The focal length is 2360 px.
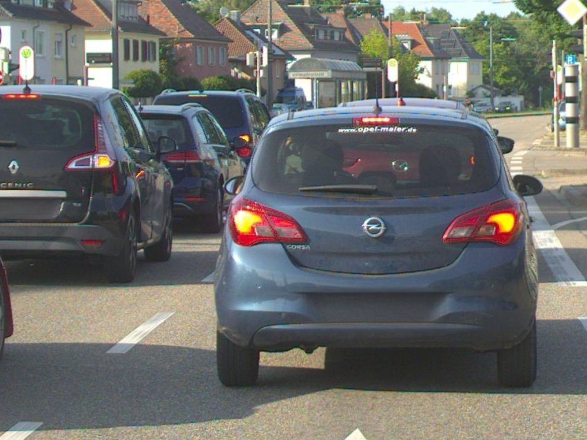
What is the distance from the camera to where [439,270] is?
39.1 ft

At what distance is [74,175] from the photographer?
18.9 meters

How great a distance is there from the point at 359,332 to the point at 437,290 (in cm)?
45

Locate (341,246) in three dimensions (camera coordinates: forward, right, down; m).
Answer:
(11.92, 0.24, 0.13)

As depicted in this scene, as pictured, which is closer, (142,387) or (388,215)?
(388,215)

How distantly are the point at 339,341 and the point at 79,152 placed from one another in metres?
7.57

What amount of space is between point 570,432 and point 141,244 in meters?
8.67

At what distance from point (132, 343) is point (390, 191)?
3.35 m

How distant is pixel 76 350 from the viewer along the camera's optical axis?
14396 mm

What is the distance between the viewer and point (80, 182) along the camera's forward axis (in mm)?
18967

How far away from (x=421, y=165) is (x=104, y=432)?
229 cm

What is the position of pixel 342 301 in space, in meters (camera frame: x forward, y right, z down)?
(11.80, 0.24, 0.40)

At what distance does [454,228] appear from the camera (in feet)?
39.1

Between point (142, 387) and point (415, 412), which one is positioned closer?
point (415, 412)

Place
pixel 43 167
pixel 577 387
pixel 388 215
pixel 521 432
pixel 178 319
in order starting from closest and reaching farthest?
pixel 521 432 → pixel 388 215 → pixel 577 387 → pixel 178 319 → pixel 43 167

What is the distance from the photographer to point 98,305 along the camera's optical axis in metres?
17.4

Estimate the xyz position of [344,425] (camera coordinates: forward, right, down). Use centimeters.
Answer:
(1120, 24, 96)

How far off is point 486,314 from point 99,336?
4.12 metres

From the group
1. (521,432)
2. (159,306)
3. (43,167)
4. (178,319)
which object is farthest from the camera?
(43,167)

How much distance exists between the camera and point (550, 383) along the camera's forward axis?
1235cm

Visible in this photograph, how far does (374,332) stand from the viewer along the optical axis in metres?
11.8

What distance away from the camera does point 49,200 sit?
18872mm
